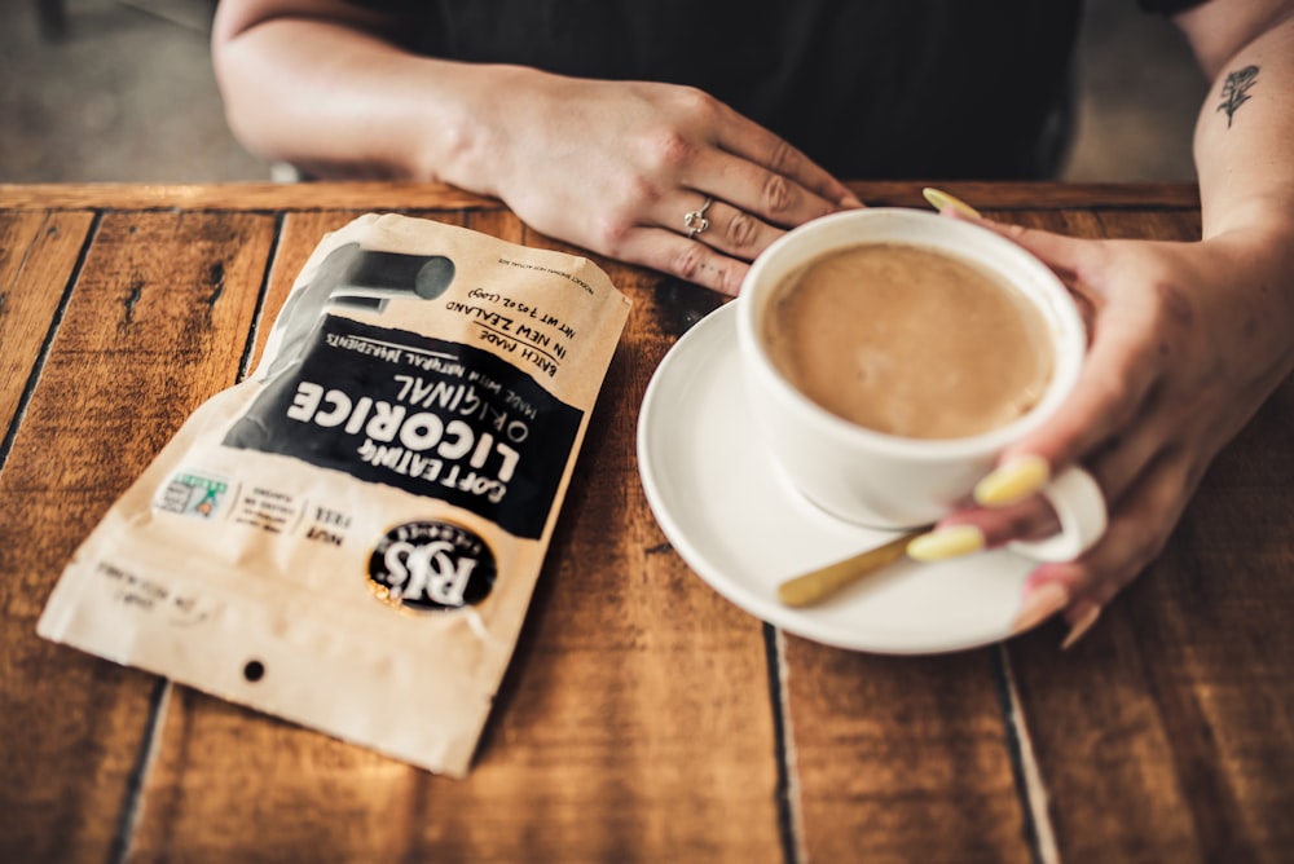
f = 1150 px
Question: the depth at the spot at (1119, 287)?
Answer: 38.1 centimeters

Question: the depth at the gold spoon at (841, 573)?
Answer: 35.9 centimeters

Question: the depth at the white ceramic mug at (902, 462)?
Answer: 32.6 centimeters

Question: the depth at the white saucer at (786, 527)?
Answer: 37.9 centimeters

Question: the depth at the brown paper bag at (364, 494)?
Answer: 38.0 centimeters

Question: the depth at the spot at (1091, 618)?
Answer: 36.6 centimeters

